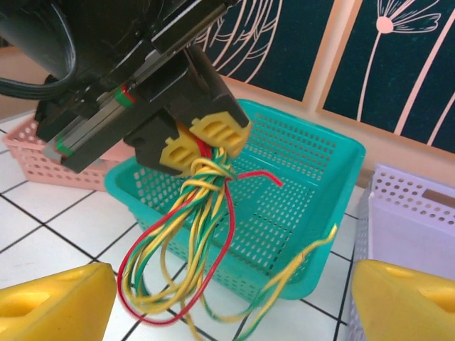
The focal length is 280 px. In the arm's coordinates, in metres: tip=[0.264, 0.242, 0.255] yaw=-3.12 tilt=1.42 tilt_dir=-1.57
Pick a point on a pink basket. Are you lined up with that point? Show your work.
Pink basket: at (40, 168)
Spot straight below the gripper: below the picture
Offset right in the picture ~ -0.266 m
Offset up in the picture ~ 0.295 m
Picture right, in the arm's axes = (cos(yaw), sin(yaw)) = (cos(-3.12), sin(-3.12)) = (-1.000, -0.022)
Picture up, in the arm's axes = (-sin(yaw), cos(yaw)) = (0.022, -1.000)
Move = offset right * picture right + offset up * picture up = -0.266 * (-1.000, -0.022) + 0.295 * (0.022, -1.000) = (0.272, -0.289) m
New position = tip + move = (0.264, 0.242) + (0.272, -0.289) = (0.536, -0.047) m
Length of the move = sqrt(0.272**2 + (-0.289)**2) = 0.397 m
Lined up (within 0.02 m)? 0.397 >= 0.02, so no
